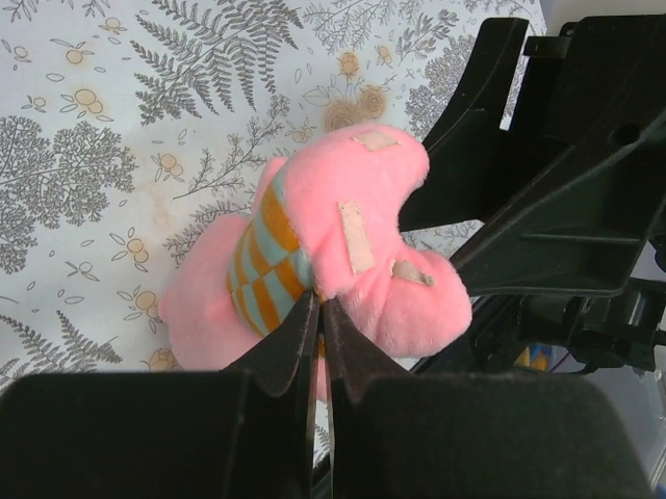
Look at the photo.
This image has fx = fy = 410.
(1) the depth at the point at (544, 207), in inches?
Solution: 5.7 in.
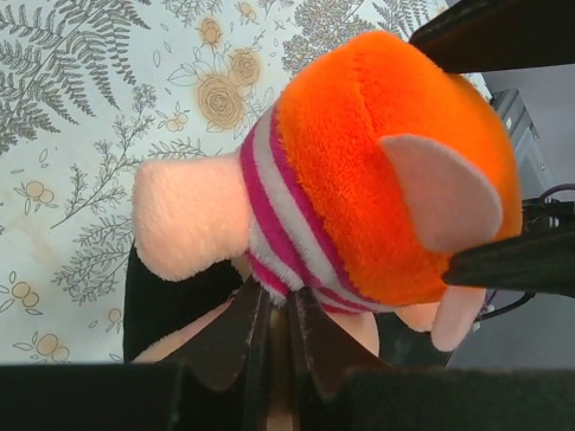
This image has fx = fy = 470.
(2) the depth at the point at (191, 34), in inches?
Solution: 14.1 in.
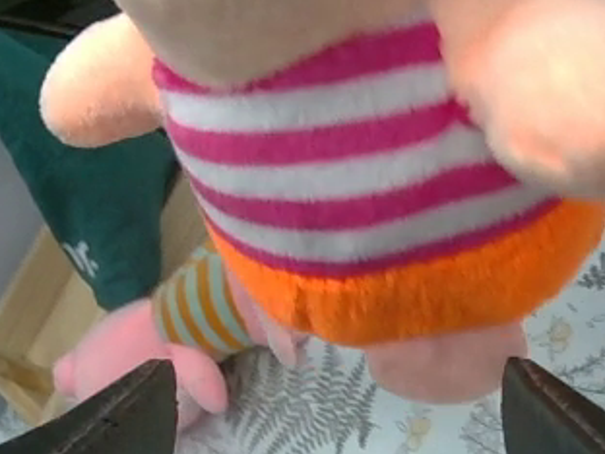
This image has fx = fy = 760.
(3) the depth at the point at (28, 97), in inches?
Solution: 20.1 in.
